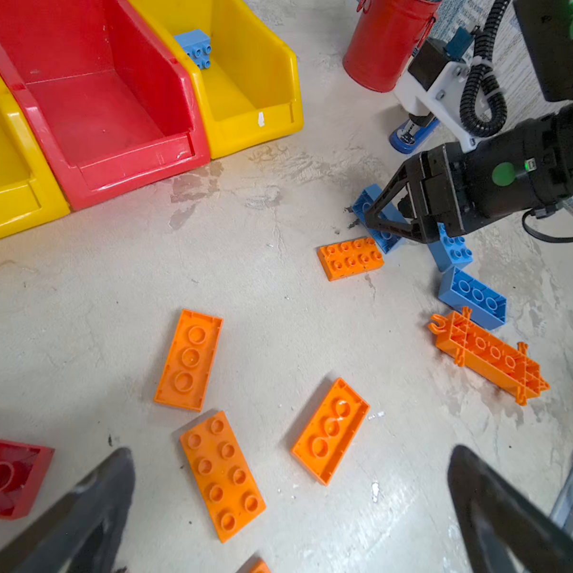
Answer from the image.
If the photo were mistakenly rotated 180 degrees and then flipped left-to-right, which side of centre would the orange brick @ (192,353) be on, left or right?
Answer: Left
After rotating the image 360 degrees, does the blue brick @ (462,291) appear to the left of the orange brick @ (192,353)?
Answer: No
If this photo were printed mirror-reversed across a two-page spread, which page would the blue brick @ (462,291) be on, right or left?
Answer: Left
